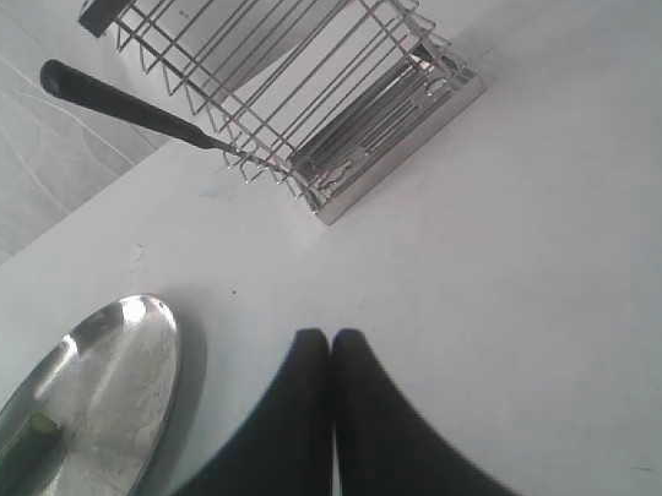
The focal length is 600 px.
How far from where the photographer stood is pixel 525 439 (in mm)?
258

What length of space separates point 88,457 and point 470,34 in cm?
43.2

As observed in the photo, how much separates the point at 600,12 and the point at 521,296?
220 millimetres

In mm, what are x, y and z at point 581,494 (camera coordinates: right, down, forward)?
(92, 91, 233)

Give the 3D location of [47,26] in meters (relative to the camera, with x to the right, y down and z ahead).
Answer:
(-0.355, -0.278, 0.740)

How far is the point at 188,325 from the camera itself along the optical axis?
48.0 centimetres

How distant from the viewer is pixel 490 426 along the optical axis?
0.271 metres

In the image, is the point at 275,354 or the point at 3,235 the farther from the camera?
the point at 3,235

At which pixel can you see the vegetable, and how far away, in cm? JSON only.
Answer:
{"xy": [4, 470], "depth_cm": 46.4}

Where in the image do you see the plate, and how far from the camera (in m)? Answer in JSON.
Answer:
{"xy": [85, 415], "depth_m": 0.478}

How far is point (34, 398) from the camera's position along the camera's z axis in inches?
21.54

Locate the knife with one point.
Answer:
[121,104]

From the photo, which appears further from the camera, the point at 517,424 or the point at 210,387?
the point at 210,387

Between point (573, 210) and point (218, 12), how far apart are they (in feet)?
1.833

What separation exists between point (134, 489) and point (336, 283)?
0.580 feet

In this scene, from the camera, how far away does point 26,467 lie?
467 mm

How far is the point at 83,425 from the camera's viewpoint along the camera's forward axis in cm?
47.0

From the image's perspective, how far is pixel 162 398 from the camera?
0.426m

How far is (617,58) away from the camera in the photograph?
0.363 meters
